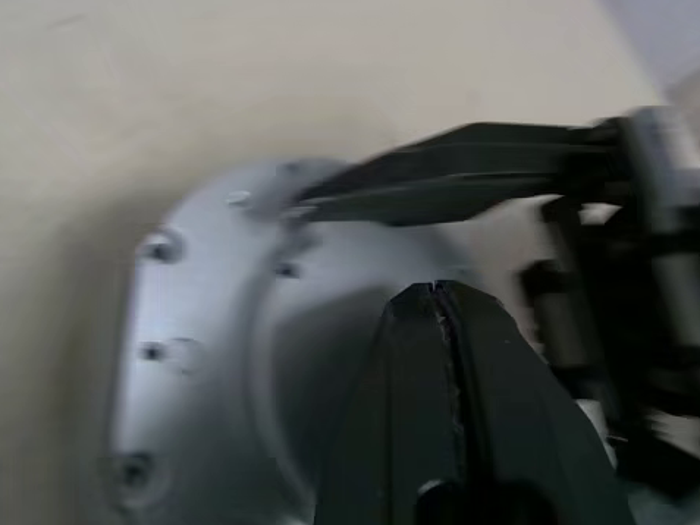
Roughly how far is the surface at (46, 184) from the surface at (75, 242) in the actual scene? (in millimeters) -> 15 millimeters
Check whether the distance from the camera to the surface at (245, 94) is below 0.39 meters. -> yes
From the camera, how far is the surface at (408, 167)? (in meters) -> 0.107 meters
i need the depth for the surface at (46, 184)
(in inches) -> 5.1 inches
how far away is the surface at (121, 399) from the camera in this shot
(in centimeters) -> 8.3 centimeters
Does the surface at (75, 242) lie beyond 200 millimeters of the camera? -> no
